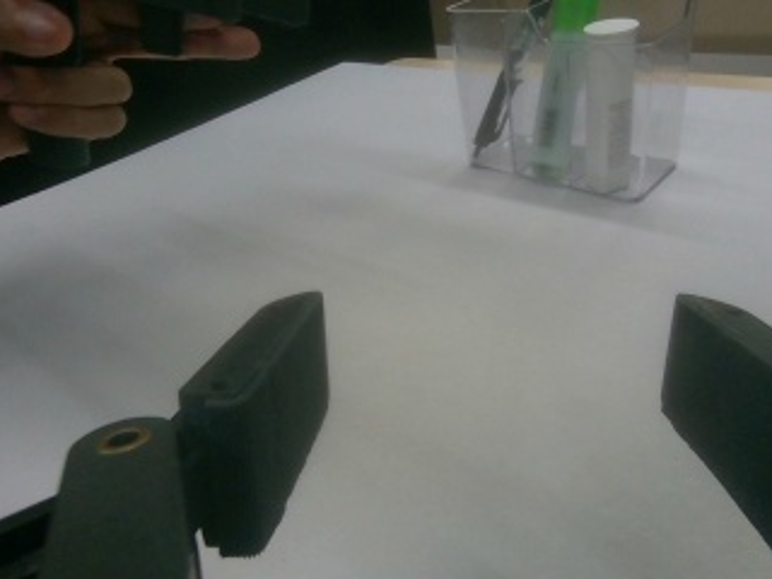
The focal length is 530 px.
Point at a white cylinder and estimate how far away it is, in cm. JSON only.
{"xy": [606, 112], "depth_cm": 27.9}
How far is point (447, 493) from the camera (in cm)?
17.6
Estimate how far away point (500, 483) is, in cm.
17.5
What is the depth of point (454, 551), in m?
0.160
